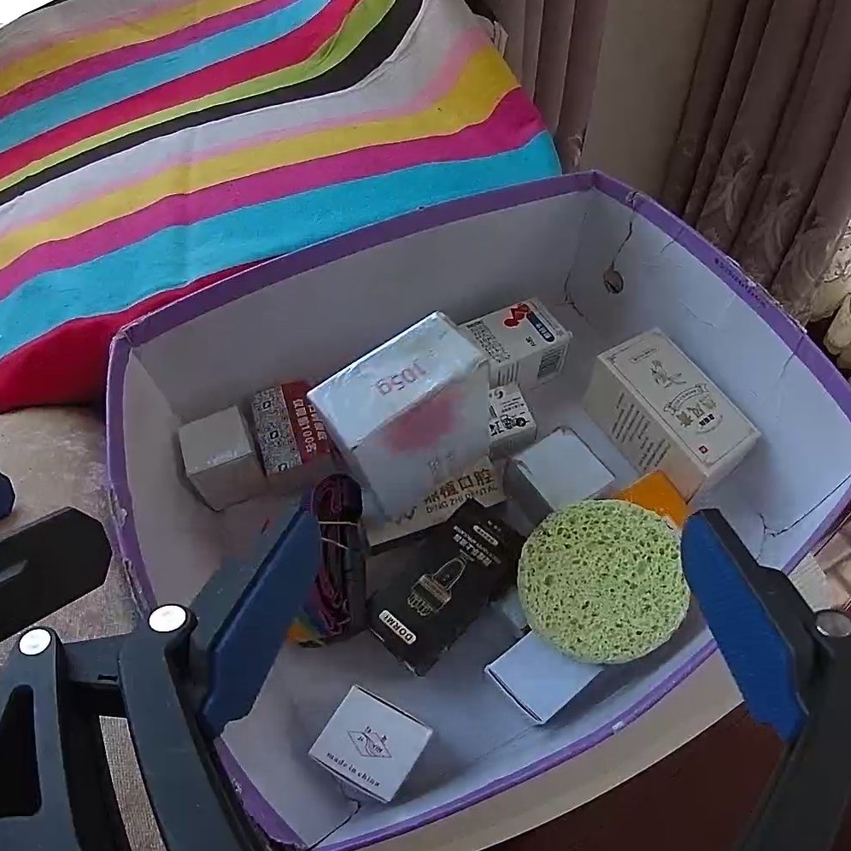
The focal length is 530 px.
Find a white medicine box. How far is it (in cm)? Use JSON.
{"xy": [661, 411], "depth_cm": 27.7}
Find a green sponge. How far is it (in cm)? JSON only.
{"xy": [600, 573], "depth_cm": 19.9}
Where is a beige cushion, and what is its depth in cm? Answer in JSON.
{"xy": [49, 454], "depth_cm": 16.0}
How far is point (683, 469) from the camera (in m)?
0.266
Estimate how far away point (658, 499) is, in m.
0.268
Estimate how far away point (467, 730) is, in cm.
20.6
